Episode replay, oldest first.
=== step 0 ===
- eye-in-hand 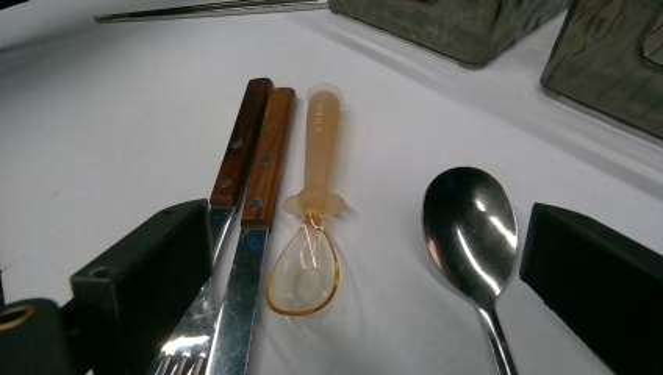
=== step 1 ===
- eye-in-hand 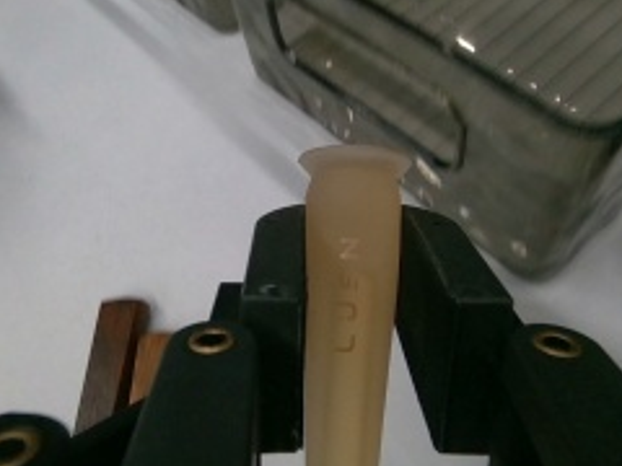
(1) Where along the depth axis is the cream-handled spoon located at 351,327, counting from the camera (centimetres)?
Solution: It's 8 centimeters away.
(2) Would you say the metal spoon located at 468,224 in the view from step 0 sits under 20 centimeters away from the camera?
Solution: Yes.
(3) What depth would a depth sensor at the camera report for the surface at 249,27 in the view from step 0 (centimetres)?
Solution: Depth: 29 centimeters.
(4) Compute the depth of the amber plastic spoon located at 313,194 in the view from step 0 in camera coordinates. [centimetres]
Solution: Its depth is about 15 centimeters.
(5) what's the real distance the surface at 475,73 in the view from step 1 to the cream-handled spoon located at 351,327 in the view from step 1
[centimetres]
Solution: That's roughly 7 centimeters.
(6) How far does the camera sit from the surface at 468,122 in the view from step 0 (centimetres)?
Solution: I'd estimate 18 centimeters.
